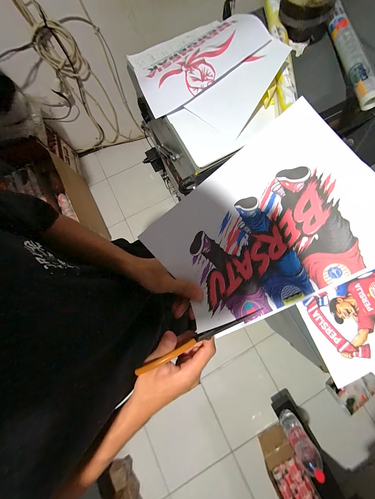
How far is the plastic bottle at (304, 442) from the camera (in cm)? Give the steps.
Edges: (280, 412), (324, 481)
Actual size ≈ 37.0 cm
Apparent size = sqrt((324 - 280)^2 + (481 - 412)^2) = 82 px
Focal length ≈ 190 px
Depth = focal length * actual size / apparent size = 190 * 37.0 / 82 = 85.7 cm
